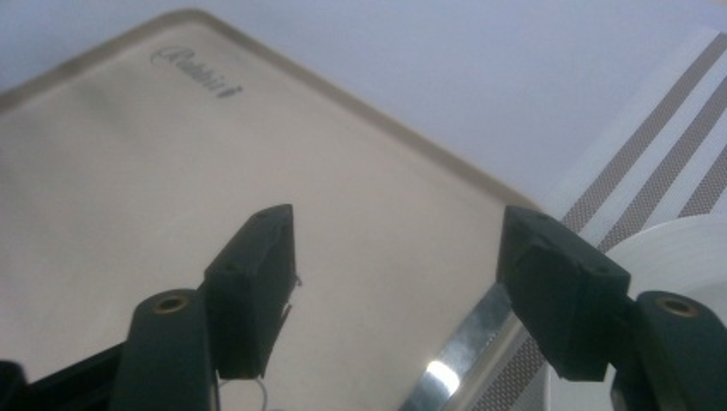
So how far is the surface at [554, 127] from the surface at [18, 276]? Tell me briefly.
Roughly 34.0 centimeters in a straight line.
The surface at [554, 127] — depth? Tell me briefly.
25.2 centimeters or so.
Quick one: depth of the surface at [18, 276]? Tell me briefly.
20.8 centimeters from the camera.
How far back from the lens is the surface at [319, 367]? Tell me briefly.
The camera is 17.4 centimeters from the surface at [319, 367].
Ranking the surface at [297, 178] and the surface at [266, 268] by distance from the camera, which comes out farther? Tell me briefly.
The surface at [297, 178], by depth.
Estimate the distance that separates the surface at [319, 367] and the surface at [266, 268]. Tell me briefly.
roughly 11.7 centimeters
